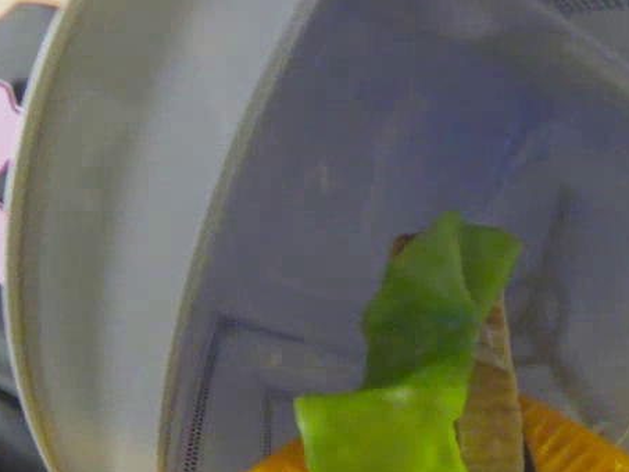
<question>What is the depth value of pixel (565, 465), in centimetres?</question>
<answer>7.9cm.</answer>
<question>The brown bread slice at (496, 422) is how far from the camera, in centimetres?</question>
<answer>9.3cm.</answer>
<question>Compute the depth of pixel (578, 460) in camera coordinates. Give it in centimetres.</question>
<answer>7.9cm.</answer>
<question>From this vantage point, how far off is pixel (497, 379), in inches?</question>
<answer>4.1in.</answer>
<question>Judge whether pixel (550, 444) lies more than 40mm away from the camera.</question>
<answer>Yep.</answer>
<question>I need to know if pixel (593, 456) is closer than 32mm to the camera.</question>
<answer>Nope.</answer>
